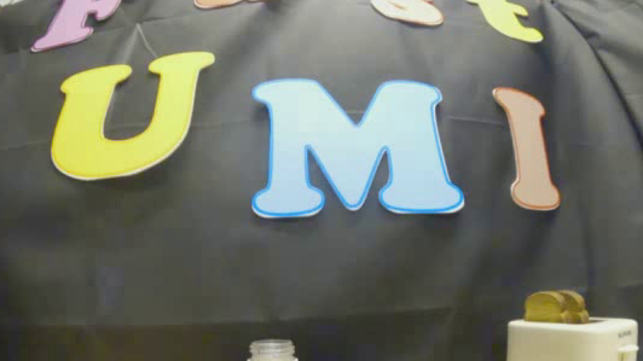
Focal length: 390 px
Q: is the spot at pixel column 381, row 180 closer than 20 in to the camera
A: No
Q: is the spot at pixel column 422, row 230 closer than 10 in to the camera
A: No
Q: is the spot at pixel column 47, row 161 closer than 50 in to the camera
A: Yes
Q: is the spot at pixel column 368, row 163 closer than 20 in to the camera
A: No
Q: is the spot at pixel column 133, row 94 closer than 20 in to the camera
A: No
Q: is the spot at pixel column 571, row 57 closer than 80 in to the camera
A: Yes
